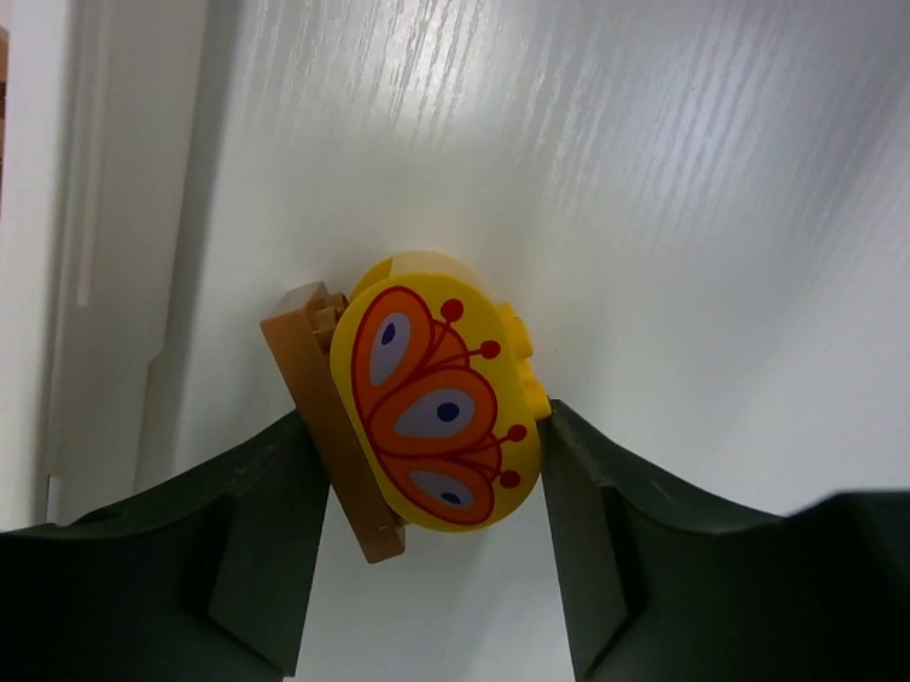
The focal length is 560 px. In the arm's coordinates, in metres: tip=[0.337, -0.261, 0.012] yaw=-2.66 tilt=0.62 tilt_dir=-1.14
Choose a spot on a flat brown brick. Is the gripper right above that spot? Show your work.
Flat brown brick: pixel (306, 341)
Spot straight below the gripper: (435, 410)
Gap right in the picture ≈ -0.025 m
Gap up in the picture ≈ 0.027 m
Picture right, in the arm's axes = (cos(yaw), sin(yaw)) = (cos(-2.66), sin(-2.66)) = (-0.886, -0.463)
Picture up, in the arm's axes = (-sin(yaw), cos(yaw)) = (0.463, -0.886)
Move = gap right × picture right + gap up × picture up = -0.025 × (-0.886, -0.463) + 0.027 × (0.463, -0.886) = (0.035, -0.012) m
Target = tip + move = (0.337, -0.261) + (0.035, -0.012) = (0.372, -0.273) m
Length of the move = √(0.035² + (-0.012)²) = 0.037 m
Lined up (within 0.02 m)? 0.037 ≥ 0.02, so no
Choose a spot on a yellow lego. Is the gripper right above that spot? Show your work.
Yellow lego: pixel (434, 412)
Spot straight below the gripper: (435, 410)
Gap right in the picture ≈ -0.001 m
Gap up in the picture ≈ 0.012 m
Picture right, in the arm's axes = (cos(yaw), sin(yaw)) = (cos(-2.66), sin(-2.66)) = (-0.886, -0.463)
Picture up, in the arm's axes = (-sin(yaw), cos(yaw)) = (0.463, -0.886)
Move = gap right × picture right + gap up × picture up = -0.001 × (-0.886, -0.463) + 0.012 × (0.463, -0.886) = (0.006, -0.010) m
Target = tip + move = (0.337, -0.261) + (0.006, -0.010) = (0.343, -0.271) m
Length of the move = √(0.006² + (-0.010)²) = 0.012 m
Lined up (within 0.02 m)? 0.012 < 0.02, so yes
